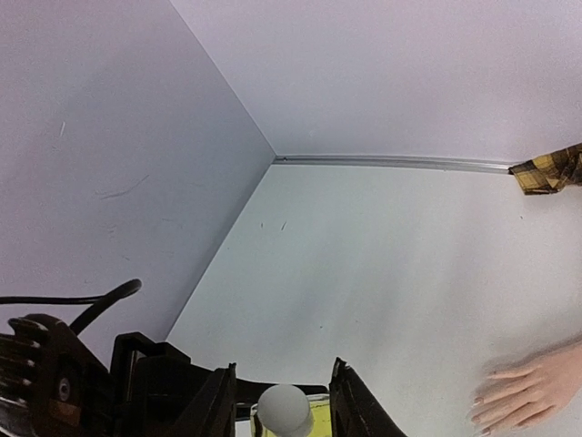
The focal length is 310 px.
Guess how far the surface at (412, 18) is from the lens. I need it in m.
Approximately 0.405 meters

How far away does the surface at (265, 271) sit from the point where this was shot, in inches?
Approximately 25.3 inches

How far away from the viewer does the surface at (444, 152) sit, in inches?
Approximately 23.8 inches

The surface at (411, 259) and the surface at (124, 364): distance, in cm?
Approximately 47.6 centimeters

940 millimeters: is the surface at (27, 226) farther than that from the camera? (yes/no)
No

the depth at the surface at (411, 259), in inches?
Approximately 19.8 inches

